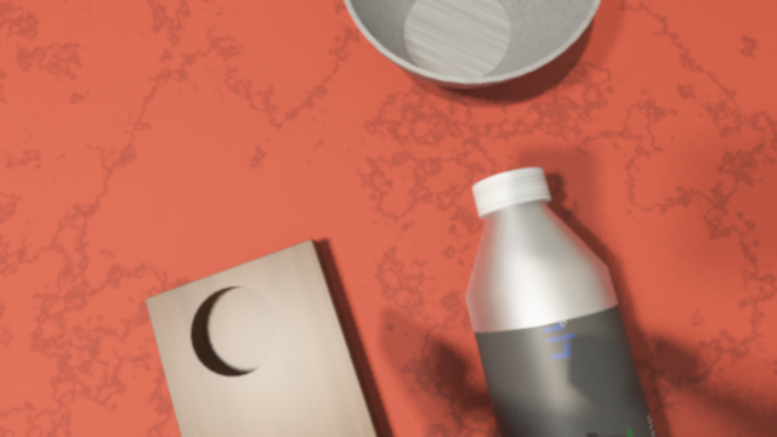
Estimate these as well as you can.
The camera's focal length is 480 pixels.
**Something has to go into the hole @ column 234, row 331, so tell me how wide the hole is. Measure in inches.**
about 1.5 in

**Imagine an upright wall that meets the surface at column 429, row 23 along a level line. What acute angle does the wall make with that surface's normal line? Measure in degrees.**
about 0 deg

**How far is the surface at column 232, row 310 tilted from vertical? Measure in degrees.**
about 90 deg

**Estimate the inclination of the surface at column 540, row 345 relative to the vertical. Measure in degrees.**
about 68 deg

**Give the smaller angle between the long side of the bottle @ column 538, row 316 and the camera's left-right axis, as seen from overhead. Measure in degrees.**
about 78 deg

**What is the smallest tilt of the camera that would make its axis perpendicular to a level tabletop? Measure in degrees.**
about 10 deg

